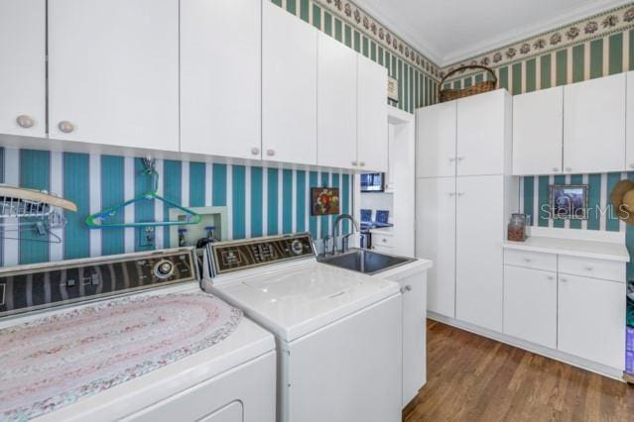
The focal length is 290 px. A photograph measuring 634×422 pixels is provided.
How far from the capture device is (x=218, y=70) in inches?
47.6

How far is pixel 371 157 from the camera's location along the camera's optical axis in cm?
198

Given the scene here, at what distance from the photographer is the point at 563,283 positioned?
2271 millimetres

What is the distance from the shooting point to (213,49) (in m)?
1.19

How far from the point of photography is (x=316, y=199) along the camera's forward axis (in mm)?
2107

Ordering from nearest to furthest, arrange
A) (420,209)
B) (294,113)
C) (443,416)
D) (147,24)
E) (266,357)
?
(266,357) < (147,24) < (294,113) < (443,416) < (420,209)

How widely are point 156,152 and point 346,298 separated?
0.97 metres

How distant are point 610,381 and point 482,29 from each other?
123 inches

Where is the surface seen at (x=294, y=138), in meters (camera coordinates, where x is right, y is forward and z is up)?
(-0.12, 1.50, 0.38)

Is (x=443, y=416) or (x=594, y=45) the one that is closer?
(x=443, y=416)

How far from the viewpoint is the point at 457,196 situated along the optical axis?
9.27 ft

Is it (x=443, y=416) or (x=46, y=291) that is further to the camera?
(x=443, y=416)

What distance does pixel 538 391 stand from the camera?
197cm

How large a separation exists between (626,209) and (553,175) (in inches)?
22.4

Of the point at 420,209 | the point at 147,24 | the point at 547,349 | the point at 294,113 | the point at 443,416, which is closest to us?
the point at 147,24

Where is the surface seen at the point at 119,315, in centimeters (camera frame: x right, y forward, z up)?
(-66, 97, -35)

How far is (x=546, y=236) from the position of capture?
2.76 metres

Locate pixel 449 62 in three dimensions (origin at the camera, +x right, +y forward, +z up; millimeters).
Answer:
(1562, 3385, 1743)

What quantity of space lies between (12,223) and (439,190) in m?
3.05

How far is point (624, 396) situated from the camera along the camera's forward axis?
1.90 m

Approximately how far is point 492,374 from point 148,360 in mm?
2399

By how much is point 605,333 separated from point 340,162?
2311 millimetres

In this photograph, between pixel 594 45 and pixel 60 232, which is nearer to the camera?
pixel 60 232
